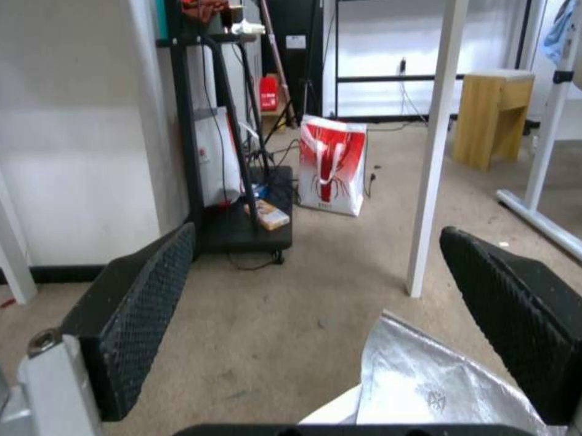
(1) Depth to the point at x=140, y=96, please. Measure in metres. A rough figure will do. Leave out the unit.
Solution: 0.8
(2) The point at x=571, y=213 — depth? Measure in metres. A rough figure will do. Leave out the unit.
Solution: 1.3
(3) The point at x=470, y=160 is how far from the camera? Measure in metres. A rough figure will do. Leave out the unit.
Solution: 1.8
